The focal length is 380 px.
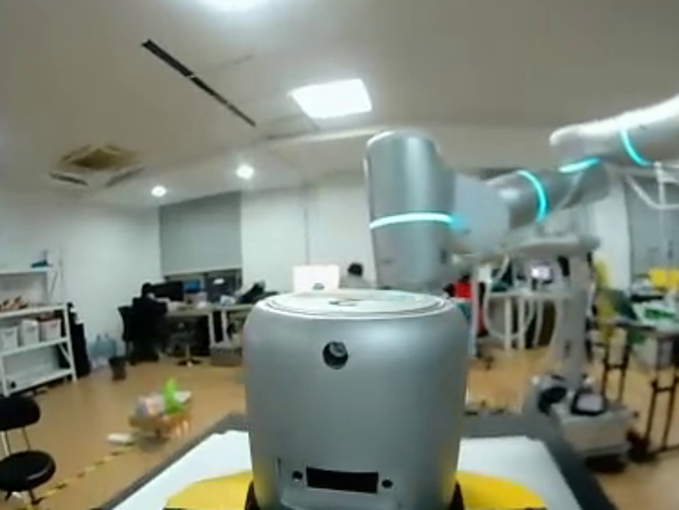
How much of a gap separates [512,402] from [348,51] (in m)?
2.85

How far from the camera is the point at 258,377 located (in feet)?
0.24

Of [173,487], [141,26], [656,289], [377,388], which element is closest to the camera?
[377,388]

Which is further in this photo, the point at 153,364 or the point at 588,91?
the point at 153,364

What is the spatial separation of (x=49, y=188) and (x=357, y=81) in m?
4.16

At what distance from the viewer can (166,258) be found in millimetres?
5715

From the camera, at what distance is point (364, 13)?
6.669ft

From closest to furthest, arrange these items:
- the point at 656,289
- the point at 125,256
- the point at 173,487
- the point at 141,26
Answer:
1. the point at 173,487
2. the point at 141,26
3. the point at 656,289
4. the point at 125,256

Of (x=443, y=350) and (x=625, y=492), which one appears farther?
(x=625, y=492)

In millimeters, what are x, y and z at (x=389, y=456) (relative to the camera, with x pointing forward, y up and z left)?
(64, -37, -9)

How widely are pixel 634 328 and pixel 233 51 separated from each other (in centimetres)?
306.1

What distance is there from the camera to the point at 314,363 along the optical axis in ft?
0.22

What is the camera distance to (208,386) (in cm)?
366.0

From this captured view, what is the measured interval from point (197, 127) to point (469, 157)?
10.834 feet

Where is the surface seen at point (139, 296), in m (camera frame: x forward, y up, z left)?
(5.430, -0.556, 3.165)

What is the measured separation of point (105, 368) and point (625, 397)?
613.7cm

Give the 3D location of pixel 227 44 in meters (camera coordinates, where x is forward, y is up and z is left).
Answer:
(2.217, 1.440, 0.754)

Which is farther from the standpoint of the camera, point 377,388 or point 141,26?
point 141,26

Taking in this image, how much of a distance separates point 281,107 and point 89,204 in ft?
11.11

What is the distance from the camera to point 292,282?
525.7cm

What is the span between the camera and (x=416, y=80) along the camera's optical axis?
9.592ft

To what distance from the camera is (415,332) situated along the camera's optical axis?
0.222 ft

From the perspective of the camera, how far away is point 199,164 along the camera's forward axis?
14.441 feet
